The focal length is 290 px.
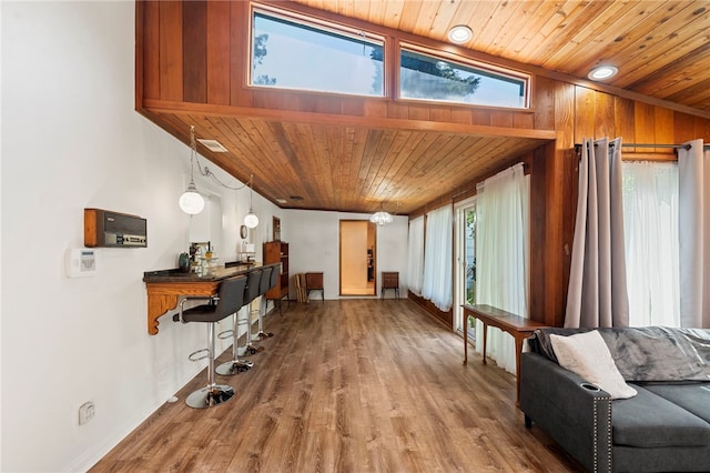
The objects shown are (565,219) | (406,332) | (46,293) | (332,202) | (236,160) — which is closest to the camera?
(46,293)

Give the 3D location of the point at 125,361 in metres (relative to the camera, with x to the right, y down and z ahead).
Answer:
(-1.67, 0.91, 2.12)

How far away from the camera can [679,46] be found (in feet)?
7.02

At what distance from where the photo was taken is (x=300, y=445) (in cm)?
206

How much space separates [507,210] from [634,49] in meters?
1.61

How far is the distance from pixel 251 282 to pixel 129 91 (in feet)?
6.28

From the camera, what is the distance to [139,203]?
2277mm

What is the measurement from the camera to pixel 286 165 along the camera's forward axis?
365 cm

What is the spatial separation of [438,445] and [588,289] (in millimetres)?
1835

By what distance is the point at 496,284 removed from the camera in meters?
3.54

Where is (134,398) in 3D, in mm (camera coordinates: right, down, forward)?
(-1682, 1233, 2230)

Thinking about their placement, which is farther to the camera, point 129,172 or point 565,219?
point 565,219

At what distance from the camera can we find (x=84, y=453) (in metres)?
1.79

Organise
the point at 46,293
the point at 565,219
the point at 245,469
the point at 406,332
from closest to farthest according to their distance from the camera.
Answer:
the point at 46,293, the point at 245,469, the point at 565,219, the point at 406,332

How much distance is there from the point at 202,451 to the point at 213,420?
14.8 inches

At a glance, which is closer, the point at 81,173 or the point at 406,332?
the point at 81,173

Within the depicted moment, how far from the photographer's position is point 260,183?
469 centimetres

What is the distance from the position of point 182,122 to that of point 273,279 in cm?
229

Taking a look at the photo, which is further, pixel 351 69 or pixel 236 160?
pixel 236 160

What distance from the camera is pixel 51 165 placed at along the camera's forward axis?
1.57 meters

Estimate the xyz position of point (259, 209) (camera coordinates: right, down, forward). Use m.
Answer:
(-1.80, -0.51, 5.48)

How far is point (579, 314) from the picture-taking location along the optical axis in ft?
8.33

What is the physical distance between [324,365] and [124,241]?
7.87ft
